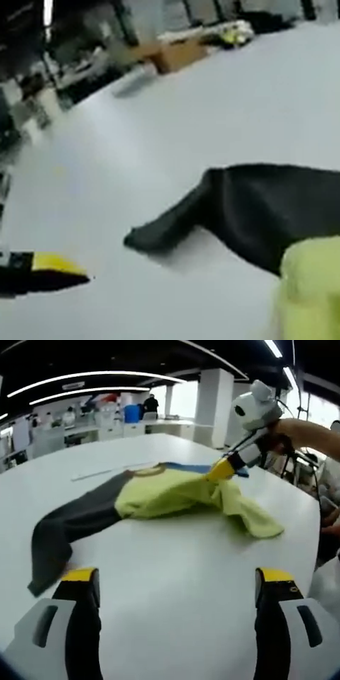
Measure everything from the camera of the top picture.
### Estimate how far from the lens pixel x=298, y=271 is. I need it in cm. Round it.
23 cm

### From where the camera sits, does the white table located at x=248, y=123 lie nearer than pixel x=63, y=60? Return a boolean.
true

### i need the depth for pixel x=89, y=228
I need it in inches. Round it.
19 in

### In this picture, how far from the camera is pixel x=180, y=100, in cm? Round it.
84 cm

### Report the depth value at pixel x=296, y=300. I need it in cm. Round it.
21 cm

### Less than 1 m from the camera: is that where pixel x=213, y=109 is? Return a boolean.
true

